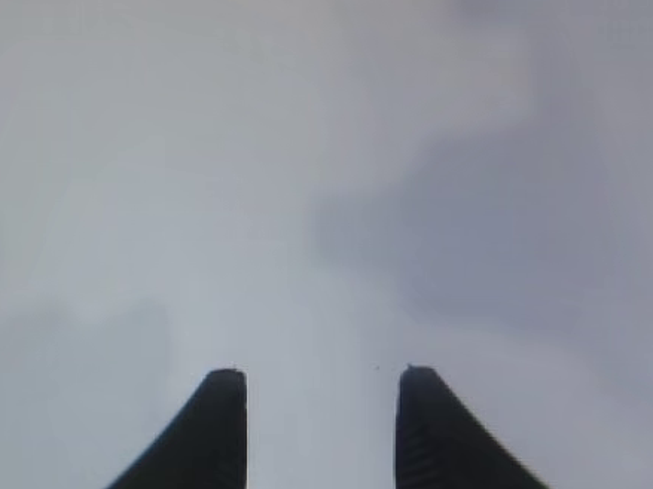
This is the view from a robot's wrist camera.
what is distance between the spot at pixel x=171, y=107 and the spot at pixel x=563, y=3
(in metres) Digits only. 0.151
What distance is the spot at pixel x=217, y=281 from the camera at in metres? Digits only. 0.261
What depth does the camera see the spot at pixel x=87, y=471 at in metres? Digits only. 0.252
depth from camera for the spot at pixel x=357, y=292
(in metres) Digits only. 0.258
How far from the spot at pixel x=357, y=292 is the spot at pixel x=345, y=176 in metres? Digits only. 0.043
what is distance of the spot at pixel x=171, y=107 to the camera
(in metres) Digits only. 0.274
Need depth of the spot at pixel x=563, y=3 from the camera. (in metres) Digits only. 0.274
